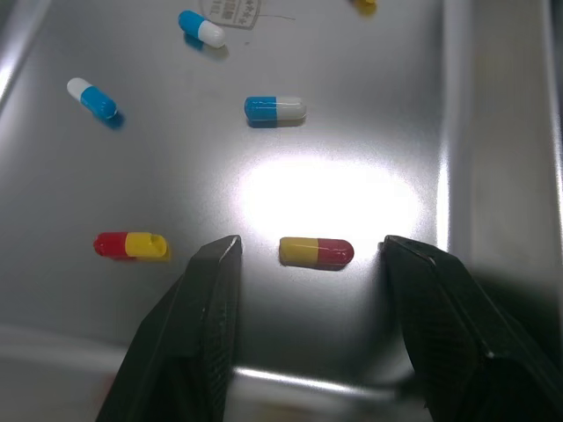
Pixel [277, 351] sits 0.095 m from the camera.
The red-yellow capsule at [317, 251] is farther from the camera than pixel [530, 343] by 0.039 m.
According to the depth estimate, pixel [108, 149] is 0.115 m from the camera.
